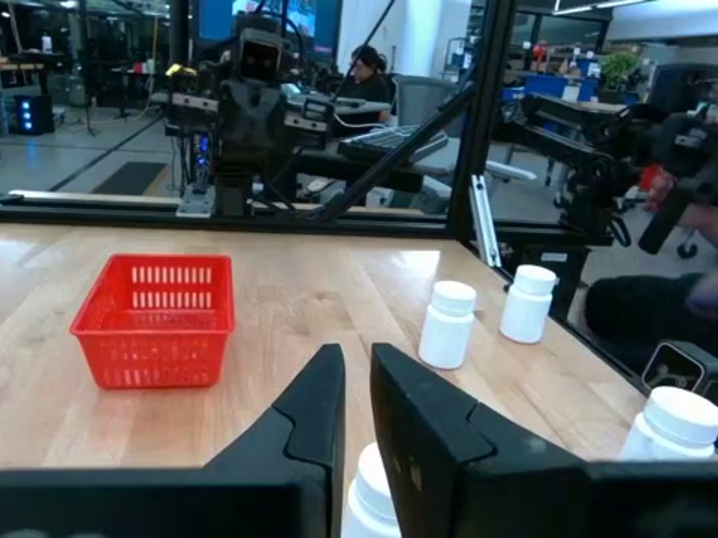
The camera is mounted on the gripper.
**Question:** With sorted(objs, key=lambda o: -o.x), would the round white cap near column 681, row 413 appear after or before a detection at the image's centre column?
**Answer:** before

**Question:** Splitting the photo into two halves along a vertical line through the gripper, is the round white cap near column 681, row 413 found in the right or left part?
**Answer:** right

**Question:** If rows were numbered upward starting from the bottom edge, which of the bottle near column 448, row 323 or the round white cap near column 681, row 413 would be in a lower-numbered row?
**Answer:** the round white cap

**Question:** Suppose a person claims the bottle near column 448, row 323 is farther from the lens than the round white cap near column 681, row 413. Is that person wrong or right?
**Answer:** right

